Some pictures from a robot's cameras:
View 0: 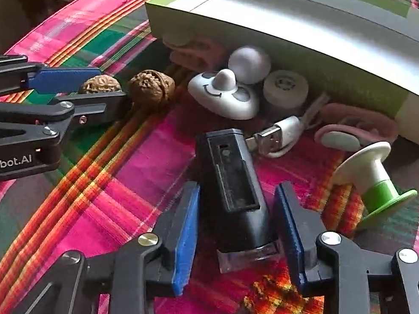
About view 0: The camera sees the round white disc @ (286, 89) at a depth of 14.9 centimetres.
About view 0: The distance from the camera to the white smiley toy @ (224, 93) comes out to 14.3 centimetres.
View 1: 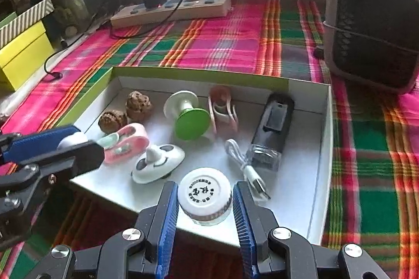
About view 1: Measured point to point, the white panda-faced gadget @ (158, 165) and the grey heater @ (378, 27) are 23.2 centimetres apart.
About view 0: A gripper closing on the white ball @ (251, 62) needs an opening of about 2.4 centimetres.
